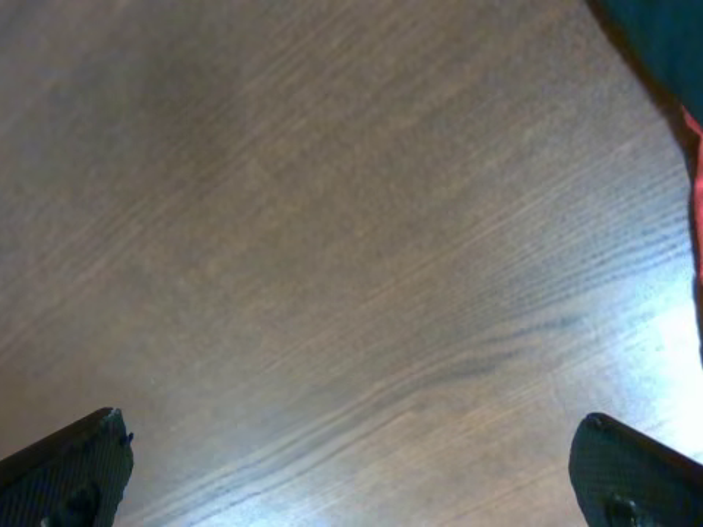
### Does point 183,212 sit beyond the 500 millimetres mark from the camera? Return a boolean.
false

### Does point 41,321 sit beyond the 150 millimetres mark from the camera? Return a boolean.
true

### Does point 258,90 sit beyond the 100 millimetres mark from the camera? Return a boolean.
true

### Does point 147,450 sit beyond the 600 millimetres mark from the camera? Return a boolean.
false

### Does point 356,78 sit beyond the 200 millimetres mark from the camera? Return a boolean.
true

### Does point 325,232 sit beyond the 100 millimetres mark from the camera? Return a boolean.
true

